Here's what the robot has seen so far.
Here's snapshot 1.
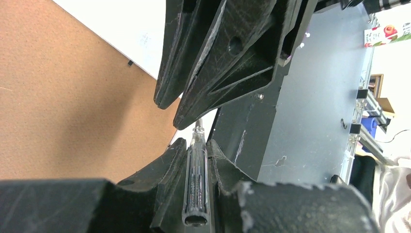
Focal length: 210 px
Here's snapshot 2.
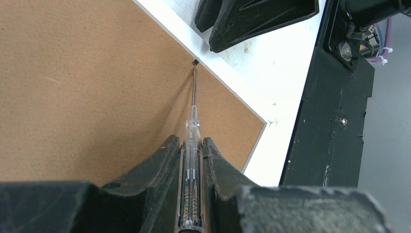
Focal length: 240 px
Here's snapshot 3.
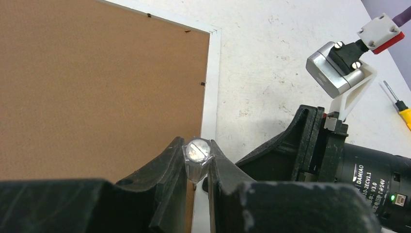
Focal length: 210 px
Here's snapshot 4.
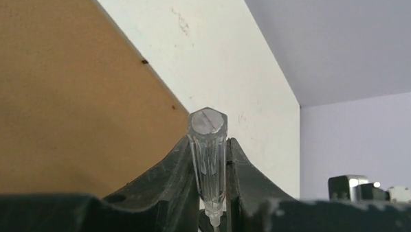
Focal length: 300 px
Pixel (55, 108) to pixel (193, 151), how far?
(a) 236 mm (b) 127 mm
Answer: (b) 127 mm
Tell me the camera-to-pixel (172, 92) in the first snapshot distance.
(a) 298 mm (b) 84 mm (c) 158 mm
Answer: (c) 158 mm
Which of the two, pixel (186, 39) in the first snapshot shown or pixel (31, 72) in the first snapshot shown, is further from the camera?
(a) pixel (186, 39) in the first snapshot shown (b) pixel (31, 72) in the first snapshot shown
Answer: (b) pixel (31, 72) in the first snapshot shown
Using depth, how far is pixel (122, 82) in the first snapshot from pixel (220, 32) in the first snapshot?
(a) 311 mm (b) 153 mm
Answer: (b) 153 mm
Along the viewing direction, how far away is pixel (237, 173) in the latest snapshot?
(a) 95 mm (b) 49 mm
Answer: (a) 95 mm
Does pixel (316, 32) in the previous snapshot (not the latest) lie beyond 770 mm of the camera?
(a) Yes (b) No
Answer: (b) No
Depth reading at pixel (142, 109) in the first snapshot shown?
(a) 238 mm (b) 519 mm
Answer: (a) 238 mm
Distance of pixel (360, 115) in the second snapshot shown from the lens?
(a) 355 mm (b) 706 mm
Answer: (a) 355 mm
